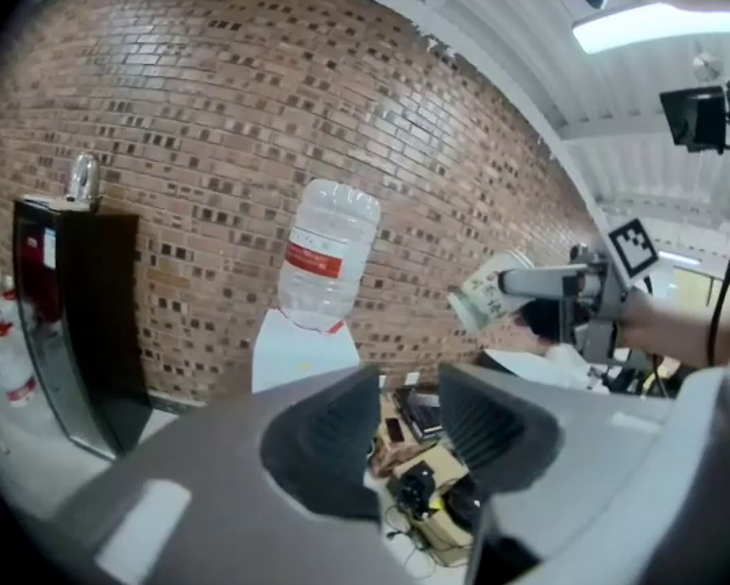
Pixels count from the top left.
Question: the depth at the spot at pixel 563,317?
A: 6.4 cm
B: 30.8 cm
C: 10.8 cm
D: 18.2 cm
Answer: D

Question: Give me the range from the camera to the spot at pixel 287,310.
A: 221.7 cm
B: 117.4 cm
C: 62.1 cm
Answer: C

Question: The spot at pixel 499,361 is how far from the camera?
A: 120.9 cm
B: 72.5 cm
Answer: A

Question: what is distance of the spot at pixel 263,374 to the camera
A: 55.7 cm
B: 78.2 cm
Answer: A

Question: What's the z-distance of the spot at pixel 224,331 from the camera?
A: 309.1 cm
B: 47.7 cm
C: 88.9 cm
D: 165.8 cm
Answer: C

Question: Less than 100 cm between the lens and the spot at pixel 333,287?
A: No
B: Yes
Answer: B

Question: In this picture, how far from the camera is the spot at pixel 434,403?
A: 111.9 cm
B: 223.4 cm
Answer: A

